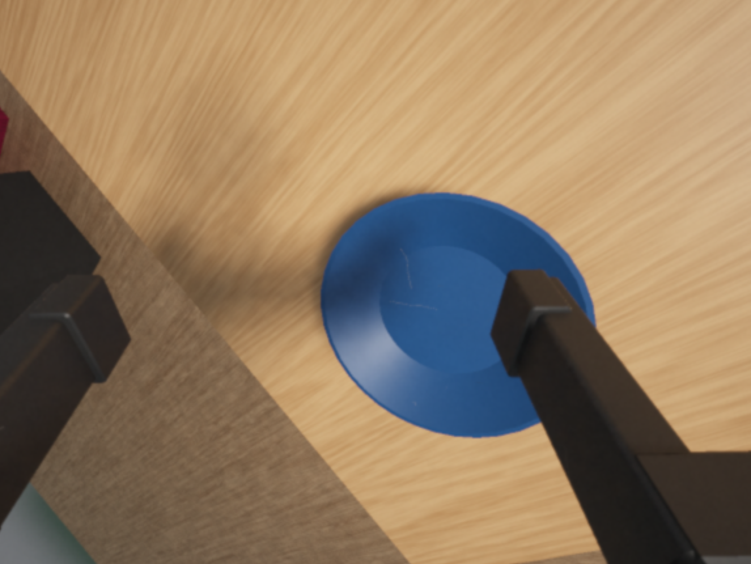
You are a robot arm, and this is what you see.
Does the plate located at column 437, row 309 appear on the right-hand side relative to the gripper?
Yes
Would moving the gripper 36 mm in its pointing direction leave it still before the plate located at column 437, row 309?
Yes
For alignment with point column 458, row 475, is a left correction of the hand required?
No
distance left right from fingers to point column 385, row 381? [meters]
Right by 0.035 m
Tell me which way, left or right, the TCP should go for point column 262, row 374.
Left
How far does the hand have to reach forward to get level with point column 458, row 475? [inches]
Around 1.9 in
